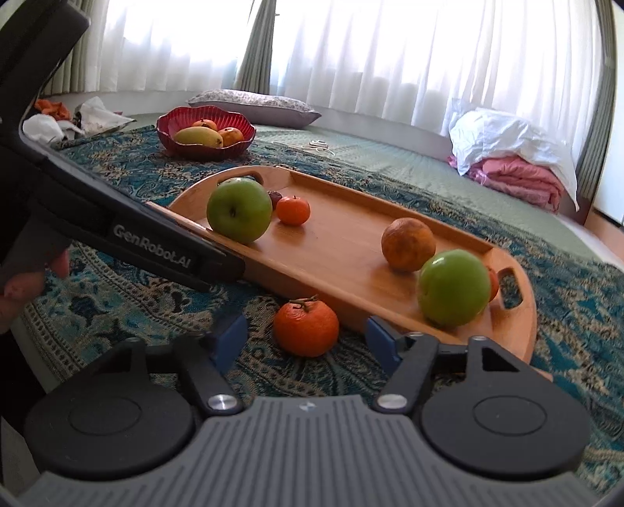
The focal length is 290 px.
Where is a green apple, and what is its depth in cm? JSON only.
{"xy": [239, 208], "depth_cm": 22.5}
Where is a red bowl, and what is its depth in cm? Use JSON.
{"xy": [183, 117], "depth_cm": 58.1}
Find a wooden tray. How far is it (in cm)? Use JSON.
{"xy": [332, 257], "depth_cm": 26.6}
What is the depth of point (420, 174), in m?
0.913
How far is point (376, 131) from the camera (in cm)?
162.7
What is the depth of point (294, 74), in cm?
164.2
